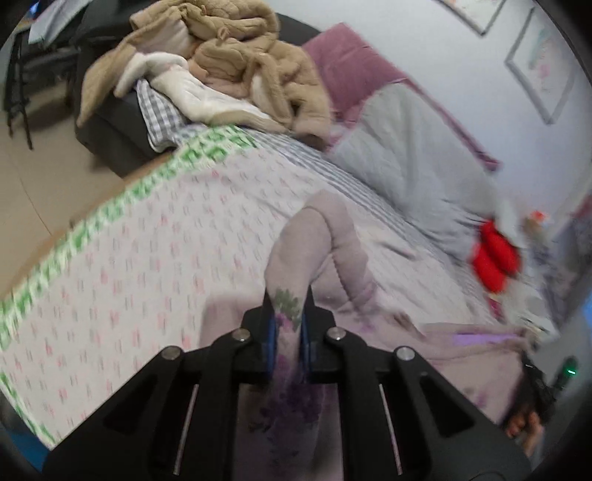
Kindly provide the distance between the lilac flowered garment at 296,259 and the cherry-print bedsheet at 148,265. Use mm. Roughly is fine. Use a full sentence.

The distance separating the lilac flowered garment at 296,259 and the cherry-print bedsheet at 148,265 is roughly 279 mm.

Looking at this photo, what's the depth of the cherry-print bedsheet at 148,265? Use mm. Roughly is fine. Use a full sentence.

The cherry-print bedsheet at 148,265 lies at roughly 286 mm from the camera.

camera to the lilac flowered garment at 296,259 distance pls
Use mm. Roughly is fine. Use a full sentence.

The camera is separated from the lilac flowered garment at 296,259 by 98 mm.

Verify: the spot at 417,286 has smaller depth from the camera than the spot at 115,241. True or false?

false

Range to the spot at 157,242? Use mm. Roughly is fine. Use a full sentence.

The range from the camera to the spot at 157,242 is 315 mm.

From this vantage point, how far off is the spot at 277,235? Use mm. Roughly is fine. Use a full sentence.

The camera's distance to the spot at 277,235 comes out to 417 mm.

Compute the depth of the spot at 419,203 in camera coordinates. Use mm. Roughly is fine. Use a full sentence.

The spot at 419,203 sits 689 mm from the camera.

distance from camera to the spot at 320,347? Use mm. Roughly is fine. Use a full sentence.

The estimated depth of the spot at 320,347 from the camera is 73 mm.

